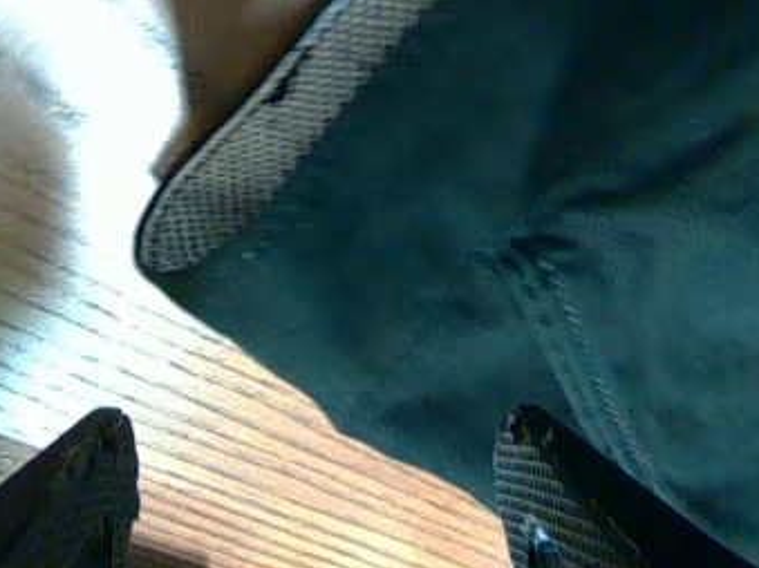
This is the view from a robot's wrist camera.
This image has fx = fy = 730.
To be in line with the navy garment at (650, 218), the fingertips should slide 6.0 centimetres to the right.
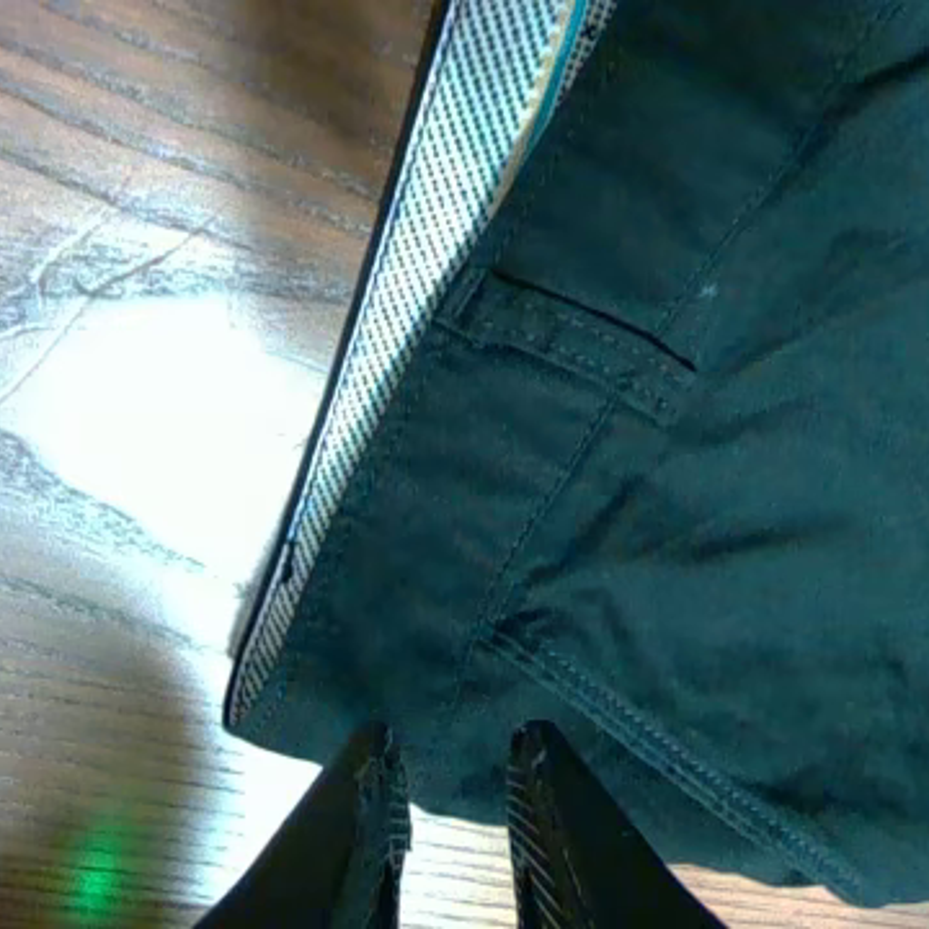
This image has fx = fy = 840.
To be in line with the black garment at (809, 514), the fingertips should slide 7.8 centimetres to the right.
